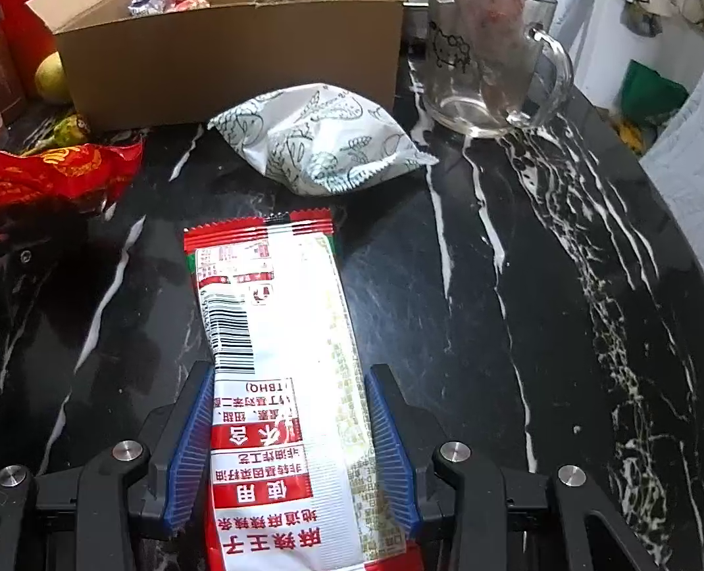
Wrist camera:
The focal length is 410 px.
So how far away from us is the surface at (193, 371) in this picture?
About 108 millimeters from the camera.
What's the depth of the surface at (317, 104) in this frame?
Close to 196 millimeters.
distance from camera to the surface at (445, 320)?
I'd say 168 millimeters.
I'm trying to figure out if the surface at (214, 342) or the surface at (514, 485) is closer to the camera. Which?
It looks like the surface at (514, 485) is nearer.
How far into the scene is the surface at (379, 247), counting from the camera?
Its depth is about 191 millimeters.
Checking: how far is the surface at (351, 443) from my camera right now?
It's about 108 millimeters away.
